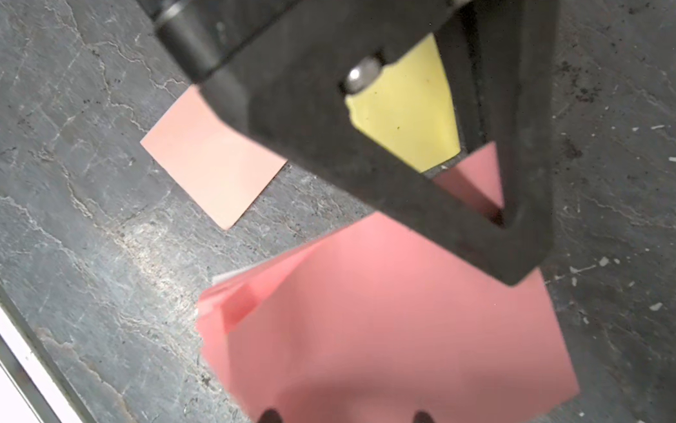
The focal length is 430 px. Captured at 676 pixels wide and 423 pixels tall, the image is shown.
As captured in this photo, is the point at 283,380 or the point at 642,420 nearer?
the point at 283,380

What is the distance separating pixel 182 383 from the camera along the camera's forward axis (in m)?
0.261

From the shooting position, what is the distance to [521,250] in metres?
0.101

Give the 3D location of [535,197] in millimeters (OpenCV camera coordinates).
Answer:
(44, -3, 96)

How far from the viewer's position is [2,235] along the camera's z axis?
0.269m

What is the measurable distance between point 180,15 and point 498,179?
7.1 centimetres

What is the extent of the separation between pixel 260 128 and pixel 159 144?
0.222 meters

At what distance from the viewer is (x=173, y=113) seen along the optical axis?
26.3cm

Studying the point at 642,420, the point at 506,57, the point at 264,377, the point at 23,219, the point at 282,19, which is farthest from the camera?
the point at 23,219

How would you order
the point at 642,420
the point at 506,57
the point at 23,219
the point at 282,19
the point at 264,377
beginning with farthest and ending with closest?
the point at 23,219 → the point at 642,420 → the point at 264,377 → the point at 506,57 → the point at 282,19

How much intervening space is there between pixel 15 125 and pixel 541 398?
1.019 feet

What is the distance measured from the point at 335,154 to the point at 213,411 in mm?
231

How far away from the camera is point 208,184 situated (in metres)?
0.261

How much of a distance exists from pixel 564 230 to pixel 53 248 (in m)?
0.304

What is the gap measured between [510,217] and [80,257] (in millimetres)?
257

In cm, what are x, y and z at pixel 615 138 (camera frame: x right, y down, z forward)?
(16.6, -4.1, 25.2)

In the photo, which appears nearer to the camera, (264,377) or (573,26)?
(264,377)

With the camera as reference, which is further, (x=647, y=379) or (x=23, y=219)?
(x=23, y=219)

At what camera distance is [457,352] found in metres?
0.114

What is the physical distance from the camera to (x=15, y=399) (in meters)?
0.265

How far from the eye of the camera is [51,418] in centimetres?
26.5

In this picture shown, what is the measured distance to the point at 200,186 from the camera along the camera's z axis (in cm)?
26.1

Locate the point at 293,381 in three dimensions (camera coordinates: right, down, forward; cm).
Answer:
(-1.1, 3.8, 10.9)
